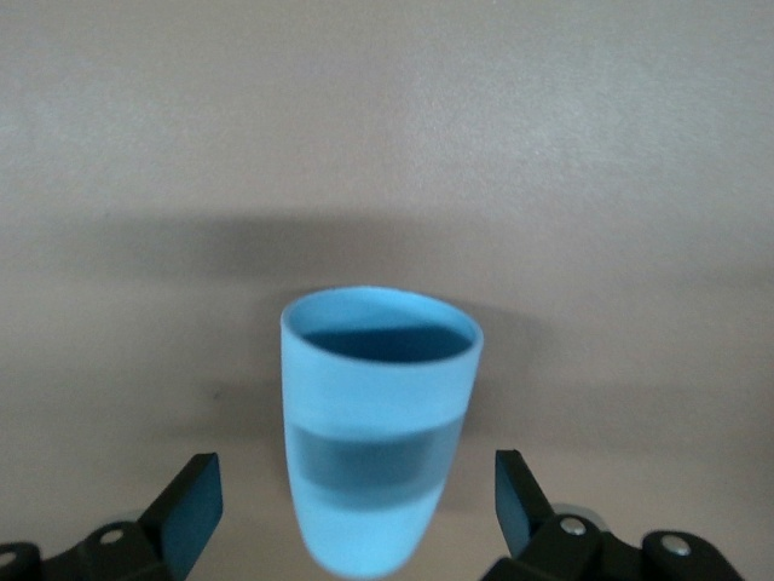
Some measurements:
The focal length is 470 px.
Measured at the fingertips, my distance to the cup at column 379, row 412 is 2 cm.
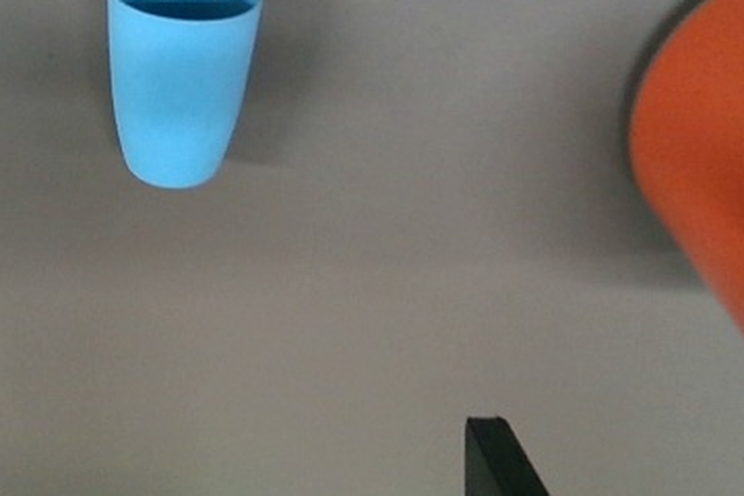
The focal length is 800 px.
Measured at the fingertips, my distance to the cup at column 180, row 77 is 25 cm.
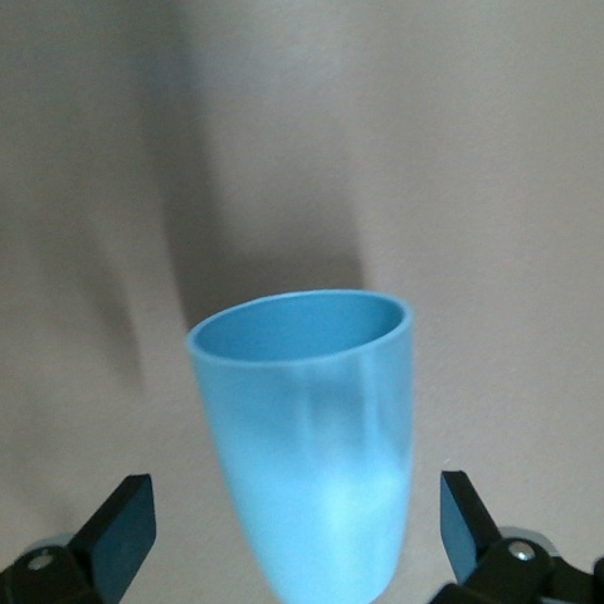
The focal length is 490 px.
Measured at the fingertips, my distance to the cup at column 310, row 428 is 3 cm.
